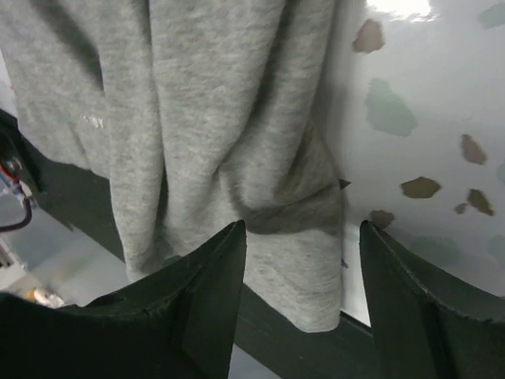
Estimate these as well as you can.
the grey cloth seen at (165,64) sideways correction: Left: 4.2 centimeters
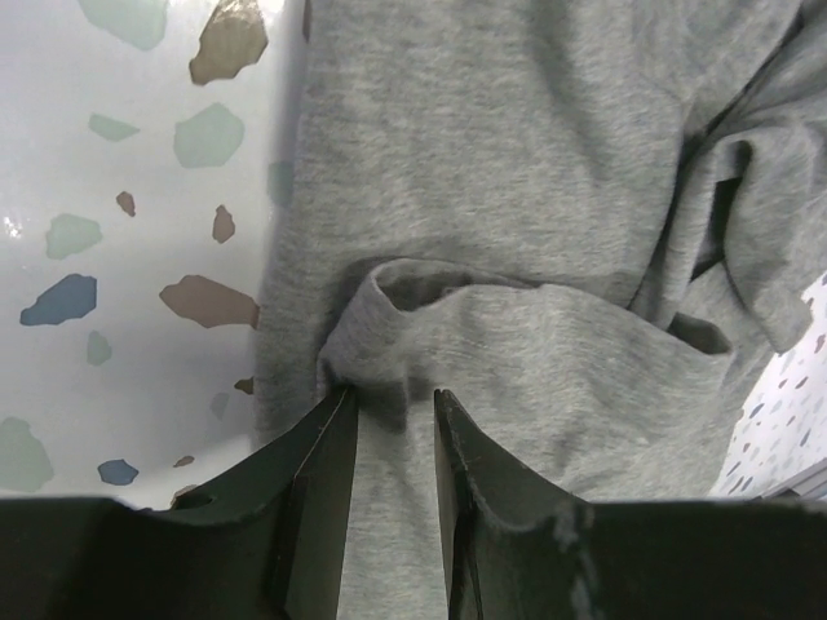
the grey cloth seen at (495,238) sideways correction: Right: 3.0 centimeters
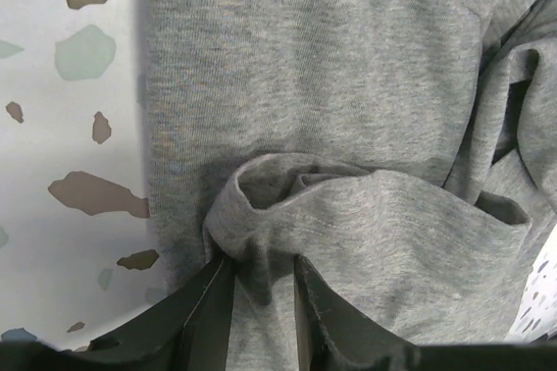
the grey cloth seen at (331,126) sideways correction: Right: 2.5 centimeters
